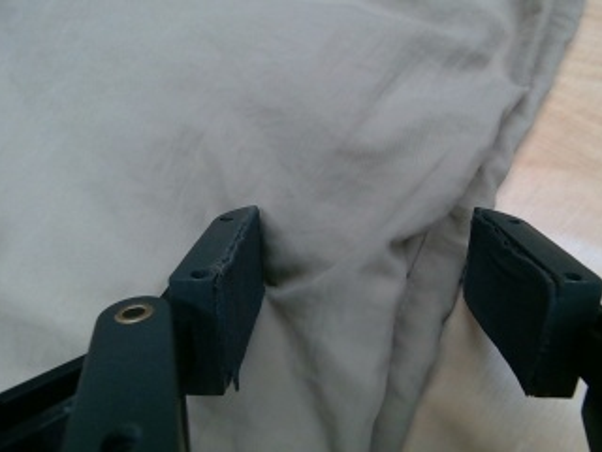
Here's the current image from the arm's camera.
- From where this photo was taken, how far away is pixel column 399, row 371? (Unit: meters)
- about 0.087 m
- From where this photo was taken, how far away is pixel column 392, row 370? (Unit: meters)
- about 0.088 m
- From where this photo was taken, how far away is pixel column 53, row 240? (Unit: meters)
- about 0.118 m
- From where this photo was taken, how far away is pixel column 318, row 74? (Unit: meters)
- about 0.131 m
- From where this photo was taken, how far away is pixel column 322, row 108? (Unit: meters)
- about 0.124 m
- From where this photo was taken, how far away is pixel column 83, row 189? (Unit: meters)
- about 0.127 m
